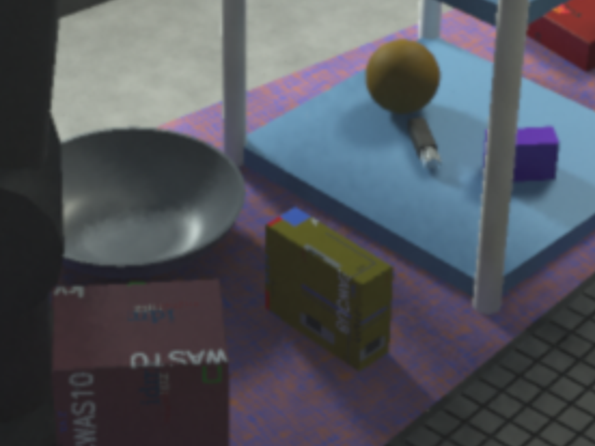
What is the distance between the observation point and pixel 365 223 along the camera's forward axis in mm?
1332

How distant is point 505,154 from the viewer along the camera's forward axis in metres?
1.193

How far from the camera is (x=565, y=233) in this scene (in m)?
1.317

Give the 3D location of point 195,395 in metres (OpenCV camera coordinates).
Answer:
(-0.054, 0.090, 0.982)

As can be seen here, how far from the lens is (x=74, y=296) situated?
101.0 centimetres

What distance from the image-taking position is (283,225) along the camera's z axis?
1226 millimetres

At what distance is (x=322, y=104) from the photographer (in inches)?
56.81

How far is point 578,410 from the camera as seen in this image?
1172 millimetres

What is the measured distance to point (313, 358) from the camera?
1231 mm

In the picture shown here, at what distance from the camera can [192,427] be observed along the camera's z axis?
0.995 metres
